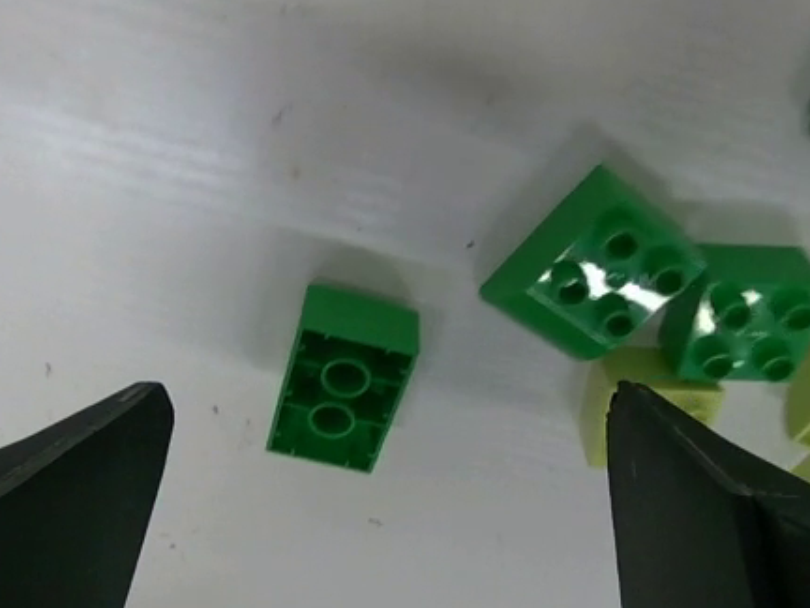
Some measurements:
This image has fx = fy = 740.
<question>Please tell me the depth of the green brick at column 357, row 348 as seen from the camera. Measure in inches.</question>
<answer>About 7.6 in from the camera.</answer>
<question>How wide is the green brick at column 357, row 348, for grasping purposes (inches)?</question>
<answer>1.2 in, roughly.</answer>
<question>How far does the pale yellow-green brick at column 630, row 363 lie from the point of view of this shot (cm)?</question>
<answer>20.7 cm, roughly.</answer>
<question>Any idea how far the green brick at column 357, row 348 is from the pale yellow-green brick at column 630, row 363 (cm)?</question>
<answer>Estimated: 7.8 cm.</answer>
